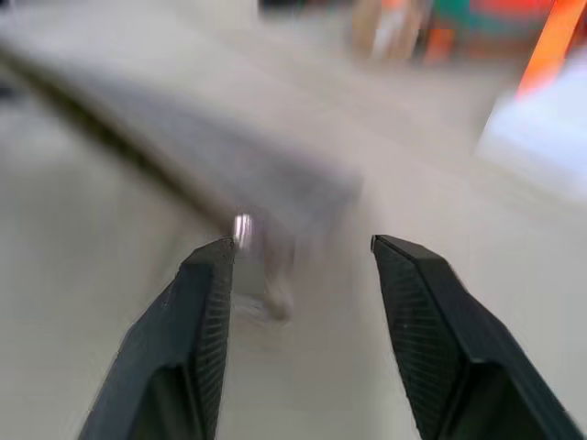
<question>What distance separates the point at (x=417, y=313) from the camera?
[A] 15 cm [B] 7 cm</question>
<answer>[B]</answer>
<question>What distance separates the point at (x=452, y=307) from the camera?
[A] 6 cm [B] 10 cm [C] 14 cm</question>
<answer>[A]</answer>
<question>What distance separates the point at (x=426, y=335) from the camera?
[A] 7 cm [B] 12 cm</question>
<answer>[A]</answer>
